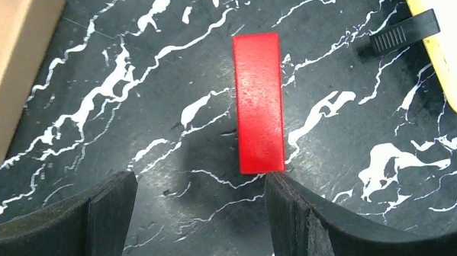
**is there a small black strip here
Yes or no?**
yes

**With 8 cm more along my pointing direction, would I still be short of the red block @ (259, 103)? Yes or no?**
no

